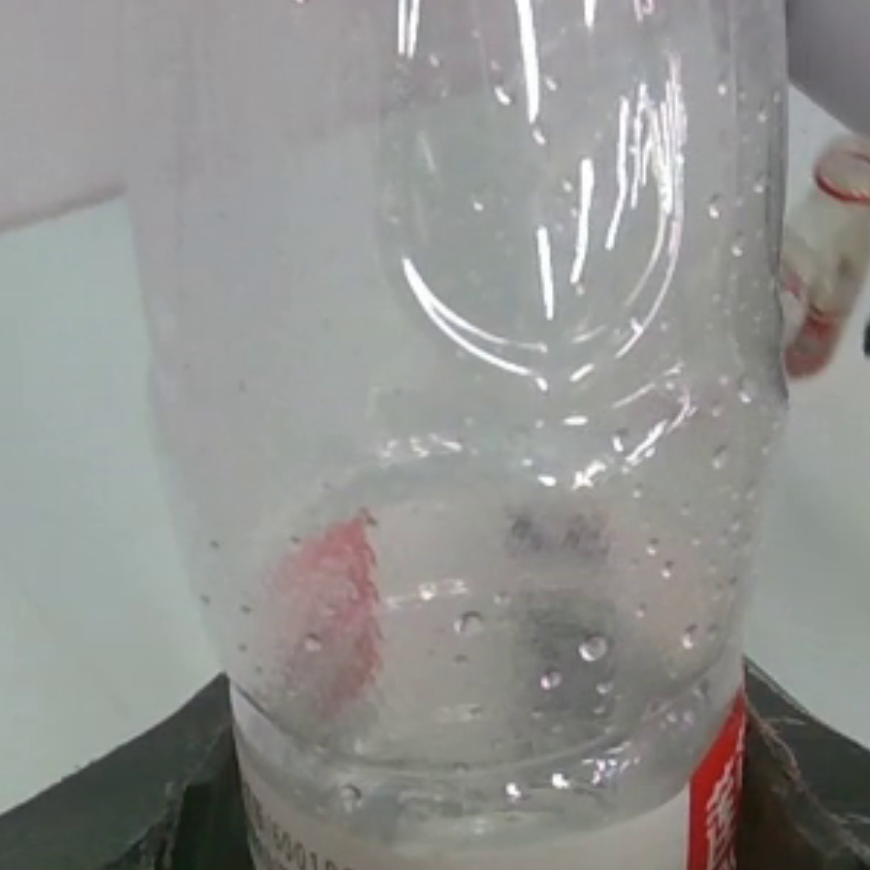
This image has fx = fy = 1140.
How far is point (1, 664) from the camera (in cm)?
51.9
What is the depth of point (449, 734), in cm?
8.9
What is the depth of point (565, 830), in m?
0.086
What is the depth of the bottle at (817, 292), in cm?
65.7
